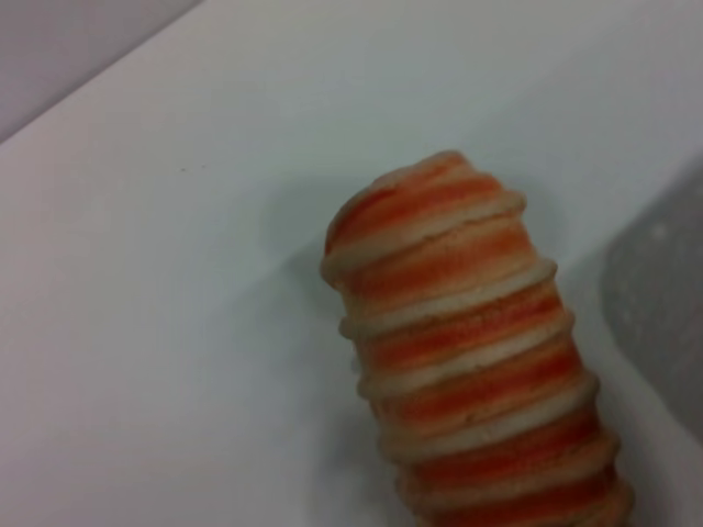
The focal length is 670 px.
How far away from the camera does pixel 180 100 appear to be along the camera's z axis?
0.925 ft

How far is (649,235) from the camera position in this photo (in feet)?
0.76

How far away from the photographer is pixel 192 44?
0.29 meters

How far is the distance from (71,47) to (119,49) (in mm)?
21

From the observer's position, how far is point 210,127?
276 mm

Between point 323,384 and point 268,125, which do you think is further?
point 268,125

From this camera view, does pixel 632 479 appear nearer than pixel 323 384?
Yes

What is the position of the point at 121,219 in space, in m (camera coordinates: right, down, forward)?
(-0.090, -0.019, 0.270)

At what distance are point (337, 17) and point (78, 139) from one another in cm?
12.1

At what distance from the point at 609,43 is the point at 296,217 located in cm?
13.6

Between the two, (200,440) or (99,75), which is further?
(99,75)

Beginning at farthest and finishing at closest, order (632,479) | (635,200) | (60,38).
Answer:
(60,38)
(635,200)
(632,479)

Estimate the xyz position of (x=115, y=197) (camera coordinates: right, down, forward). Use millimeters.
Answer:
(-93, -28, 274)

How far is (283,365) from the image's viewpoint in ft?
0.79

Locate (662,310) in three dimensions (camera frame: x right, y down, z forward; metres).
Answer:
(0.105, 0.014, 0.222)

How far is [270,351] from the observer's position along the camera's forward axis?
24.3 centimetres

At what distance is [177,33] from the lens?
0.29 m

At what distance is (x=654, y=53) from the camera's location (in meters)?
0.25

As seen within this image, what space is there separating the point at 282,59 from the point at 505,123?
3.77 inches

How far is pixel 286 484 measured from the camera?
0.23 m

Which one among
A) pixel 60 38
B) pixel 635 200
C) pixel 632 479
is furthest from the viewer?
pixel 60 38

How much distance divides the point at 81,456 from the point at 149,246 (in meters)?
0.08
